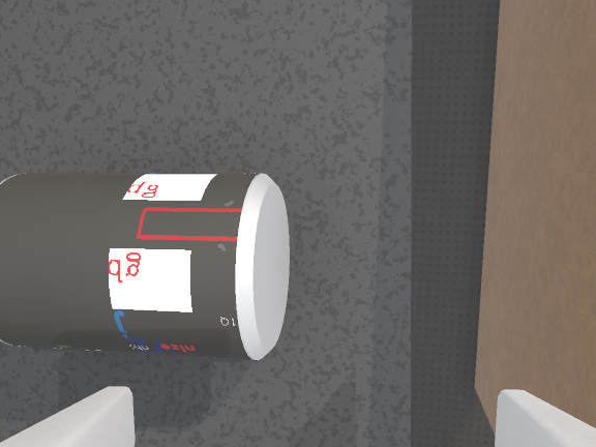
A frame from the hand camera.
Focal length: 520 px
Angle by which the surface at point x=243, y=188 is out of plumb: 32 deg
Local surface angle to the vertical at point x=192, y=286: 89 deg
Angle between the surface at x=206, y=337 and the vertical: 54 deg
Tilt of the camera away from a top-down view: 11 deg
